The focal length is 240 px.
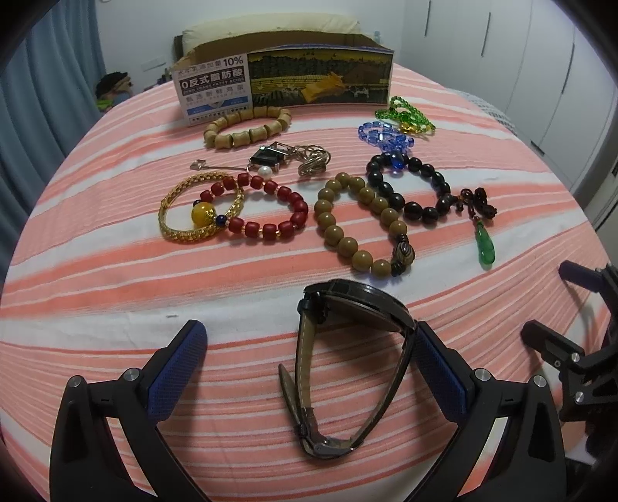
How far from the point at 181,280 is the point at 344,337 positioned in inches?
3.79

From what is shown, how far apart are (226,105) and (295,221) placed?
20.4cm

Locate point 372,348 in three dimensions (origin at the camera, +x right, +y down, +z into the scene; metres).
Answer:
(0.032, 0.045, 0.106)

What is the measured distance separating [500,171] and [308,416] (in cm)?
31.1

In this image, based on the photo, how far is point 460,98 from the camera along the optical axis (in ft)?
1.184

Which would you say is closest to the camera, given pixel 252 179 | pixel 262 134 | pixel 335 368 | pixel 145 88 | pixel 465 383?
pixel 465 383

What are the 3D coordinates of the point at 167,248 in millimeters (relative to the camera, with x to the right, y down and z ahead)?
(-92, -5, 138)

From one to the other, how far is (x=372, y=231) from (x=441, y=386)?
10.1cm

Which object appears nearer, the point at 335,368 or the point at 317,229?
the point at 335,368

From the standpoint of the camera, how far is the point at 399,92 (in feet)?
1.052

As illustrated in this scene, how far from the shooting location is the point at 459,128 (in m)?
0.256

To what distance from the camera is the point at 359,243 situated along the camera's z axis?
5.55 inches

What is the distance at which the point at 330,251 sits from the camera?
13.8 cm

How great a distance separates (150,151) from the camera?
0.701ft

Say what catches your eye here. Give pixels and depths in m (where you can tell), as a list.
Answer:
- smooth green pendant (485, 247): 0.136 m
- woven gold bangle (183, 236)
- printed cardboard box (286, 87): 0.233 m
- watch (347, 370): 0.100 m
- tabletop (96, 293)
- red barrel-bead bracelet (270, 208)

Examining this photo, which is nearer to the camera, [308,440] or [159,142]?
[308,440]

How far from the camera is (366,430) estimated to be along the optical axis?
0.068 m

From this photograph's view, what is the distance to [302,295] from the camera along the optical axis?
4.80 inches
